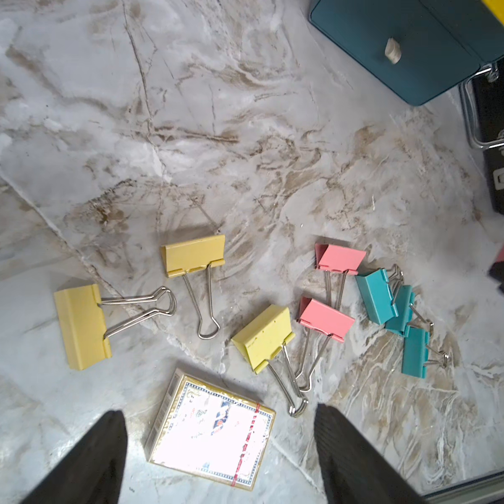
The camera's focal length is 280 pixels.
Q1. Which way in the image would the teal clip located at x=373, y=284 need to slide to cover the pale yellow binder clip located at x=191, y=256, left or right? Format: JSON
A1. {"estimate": "left"}

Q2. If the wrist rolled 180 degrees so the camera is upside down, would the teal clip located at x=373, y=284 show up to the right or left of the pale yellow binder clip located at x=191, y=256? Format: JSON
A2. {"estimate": "left"}

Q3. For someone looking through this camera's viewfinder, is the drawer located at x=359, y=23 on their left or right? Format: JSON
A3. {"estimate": "right"}

